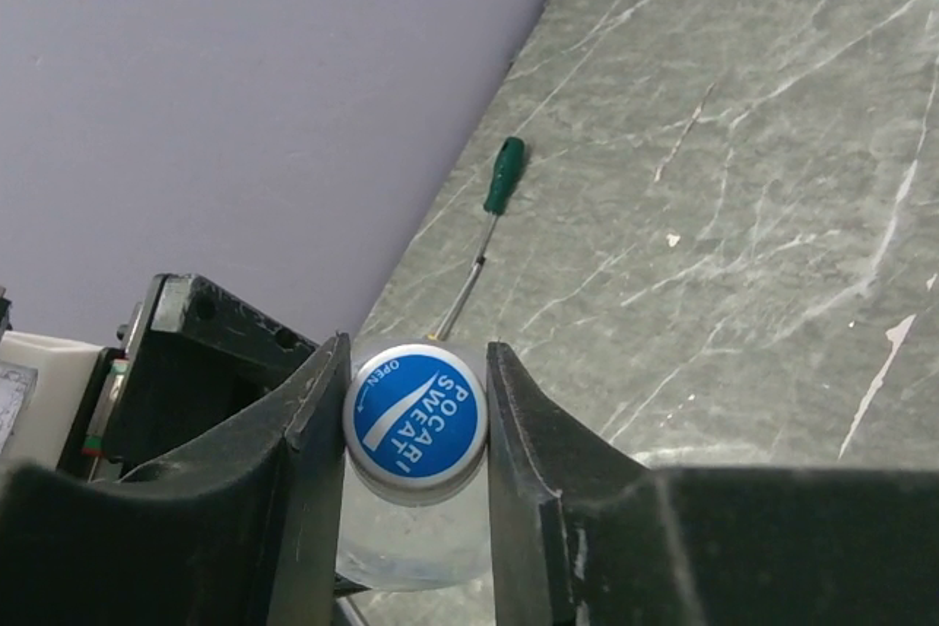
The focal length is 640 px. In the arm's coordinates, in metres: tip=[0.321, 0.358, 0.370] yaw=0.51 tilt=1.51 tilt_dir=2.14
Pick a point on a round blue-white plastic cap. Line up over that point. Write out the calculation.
Round blue-white plastic cap: pixel (414, 406)
Where the gripper would land: (847, 566)
Offset right in the picture ≈ 0.014 m (measured parallel to the ground, though from here the point appears left of the landing spot)
Offset up in the picture ≈ -0.022 m (measured parallel to the ground, though from here the point appears above the landing spot)
Picture right, in the arm's axes = (cos(yaw), sin(yaw)) = (cos(0.51), sin(0.51)) = (0.873, 0.488)
Picture up, in the arm's axes = (-sin(yaw), cos(yaw)) = (-0.488, 0.873)
Move = offset right × picture right + offset up × picture up = 0.014 × (0.873, 0.488) + (-0.022) × (-0.488, 0.873) = (0.023, -0.012) m
Goal = tip + move = (0.321, 0.358) + (0.023, -0.012) = (0.344, 0.346) m
Distance to move = √(0.023² + (-0.012)²) = 0.026 m
Lined up to begin with (within 0.02 m)? 0.026 ≥ 0.02, so no
